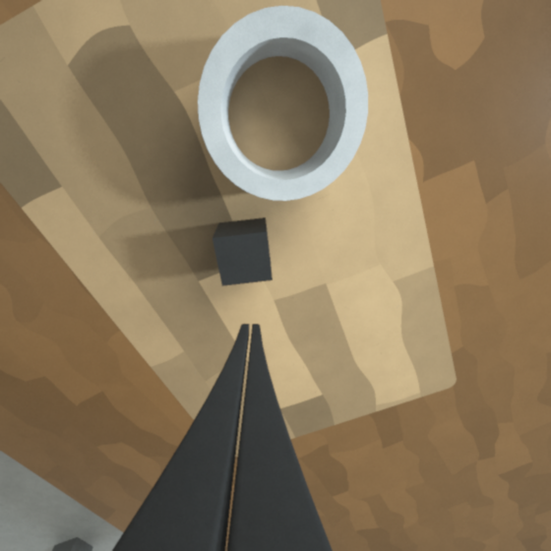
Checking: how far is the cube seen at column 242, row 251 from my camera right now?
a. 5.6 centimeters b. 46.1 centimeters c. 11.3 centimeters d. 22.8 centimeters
d
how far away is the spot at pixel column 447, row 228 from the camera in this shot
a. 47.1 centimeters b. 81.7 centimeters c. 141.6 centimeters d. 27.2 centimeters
d
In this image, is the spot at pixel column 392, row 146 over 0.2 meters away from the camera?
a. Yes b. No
a
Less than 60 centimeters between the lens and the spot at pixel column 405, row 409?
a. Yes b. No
a
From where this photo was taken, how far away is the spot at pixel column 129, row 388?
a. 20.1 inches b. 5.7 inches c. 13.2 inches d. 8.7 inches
c
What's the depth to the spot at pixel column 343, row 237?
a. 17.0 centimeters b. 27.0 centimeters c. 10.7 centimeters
b
